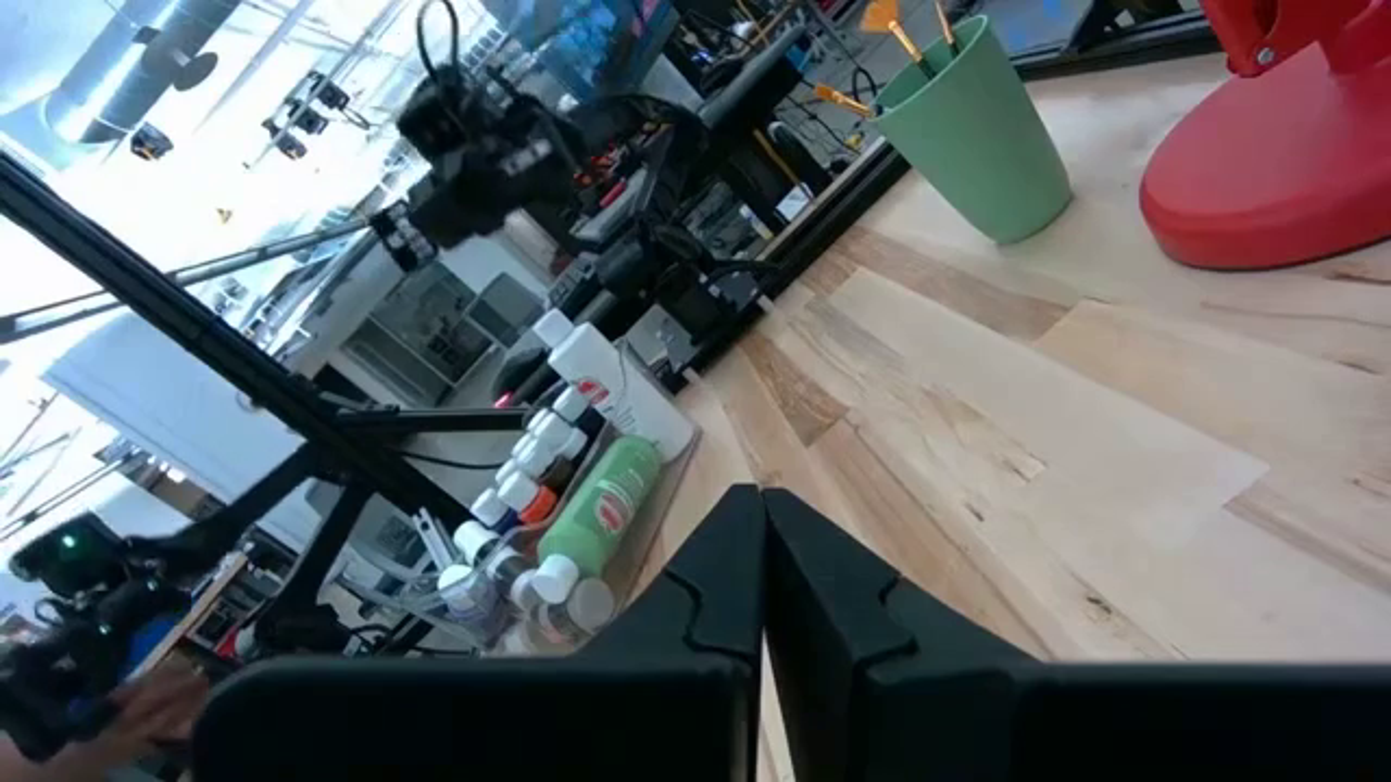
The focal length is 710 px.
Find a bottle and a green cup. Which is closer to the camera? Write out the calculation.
Bottle: at (587, 359), depth: about 59.4 cm
Green cup: at (959, 120), depth: about 40.7 cm
Comparison: 40.7 < 59.4
Closer: green cup
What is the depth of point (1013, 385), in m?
0.366
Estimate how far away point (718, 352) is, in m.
0.750
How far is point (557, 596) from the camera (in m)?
0.499
